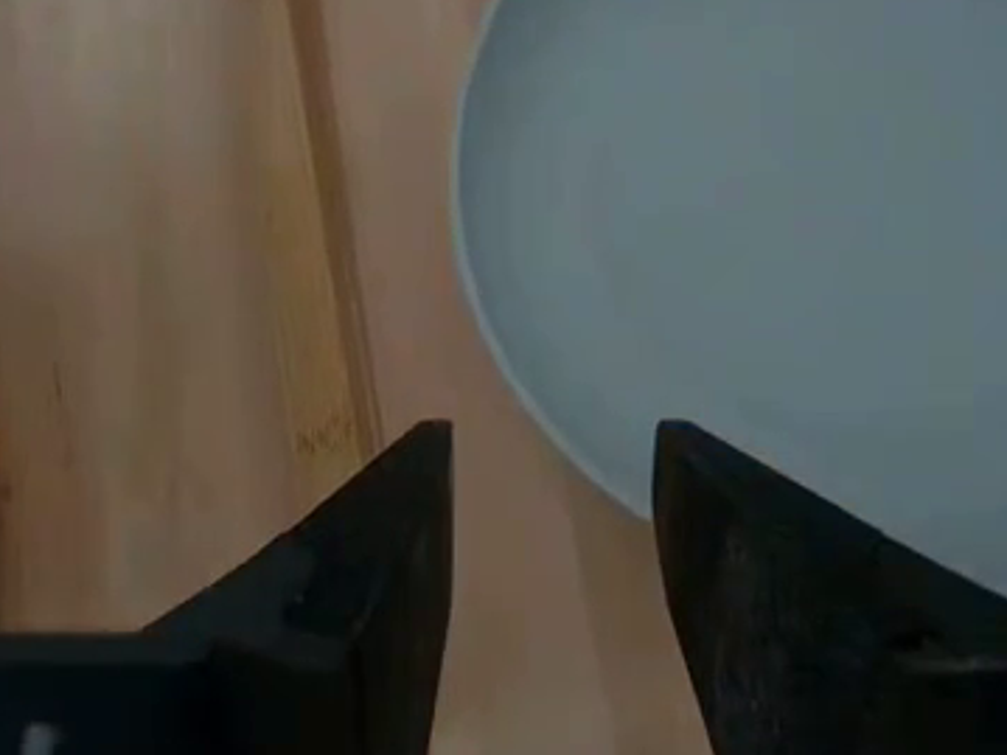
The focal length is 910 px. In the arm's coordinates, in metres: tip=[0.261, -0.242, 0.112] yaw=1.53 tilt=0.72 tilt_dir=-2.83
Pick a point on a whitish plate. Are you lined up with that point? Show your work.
Whitish plate: pixel (918, 152)
Where the gripper would land if it went straight down: (672, 542)
Offset right in the image: about 0.065 m
Offset up in the image: about 0.089 m
Image right, in the arm's axes = (cos(yaw), sin(yaw)) = (cos(1.53), sin(1.53)) = (0.041, 0.999)
Image up, in the arm's axes = (-sin(yaw), cos(yaw)) = (-0.999, 0.041)
Move = offset right * image right + offset up * image up = 0.065 * (0.041, 0.999) + 0.089 * (-0.999, 0.041) = (-0.086, 0.069) m
Target = tip + move = (0.261, -0.242) + (-0.086, 0.069) = (0.175, -0.173) m
Length of the move = sqrt((-0.086)^2 + 0.069^2) = 0.110 m
Lined up (within 0.02 m)? 0.110 >= 0.02, so no
